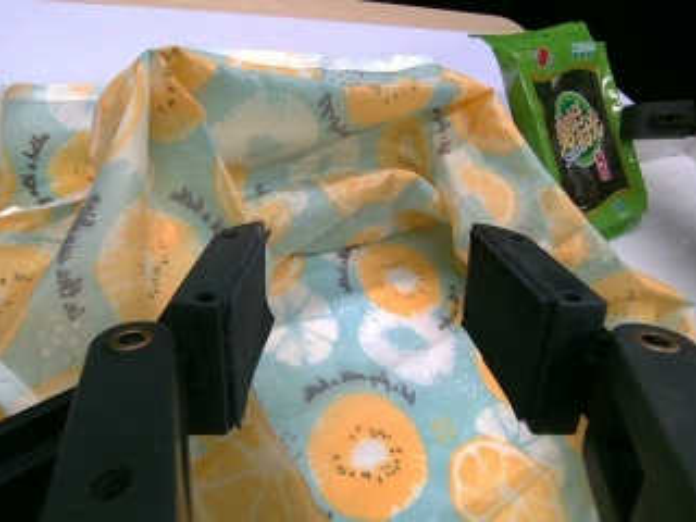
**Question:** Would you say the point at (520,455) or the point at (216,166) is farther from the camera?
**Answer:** the point at (520,455)

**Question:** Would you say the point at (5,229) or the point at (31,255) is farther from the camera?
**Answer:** the point at (5,229)

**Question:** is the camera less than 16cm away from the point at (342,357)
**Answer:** no

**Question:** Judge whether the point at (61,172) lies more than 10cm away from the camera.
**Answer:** yes

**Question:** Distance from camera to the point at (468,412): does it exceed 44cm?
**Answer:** no

